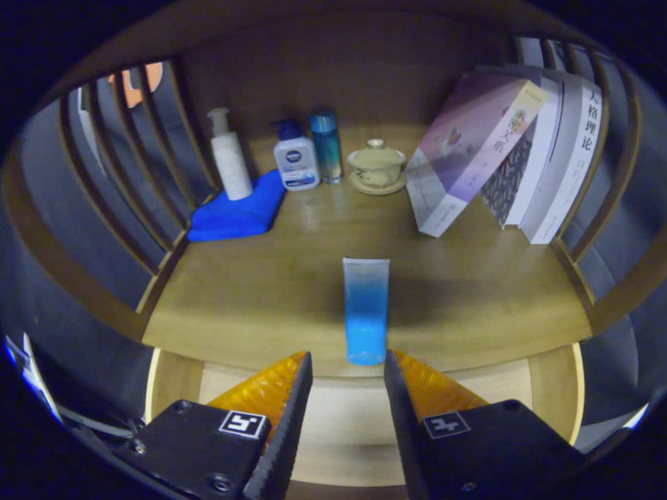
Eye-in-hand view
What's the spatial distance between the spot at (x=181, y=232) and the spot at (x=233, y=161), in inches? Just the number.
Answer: 5.9
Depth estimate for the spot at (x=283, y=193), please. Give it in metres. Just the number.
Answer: 0.391
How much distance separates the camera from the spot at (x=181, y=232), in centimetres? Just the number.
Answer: 32.8
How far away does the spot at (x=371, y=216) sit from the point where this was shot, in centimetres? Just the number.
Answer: 32.3
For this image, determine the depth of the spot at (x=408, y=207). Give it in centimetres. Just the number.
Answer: 32.7
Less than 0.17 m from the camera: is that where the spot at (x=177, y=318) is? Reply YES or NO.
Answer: NO
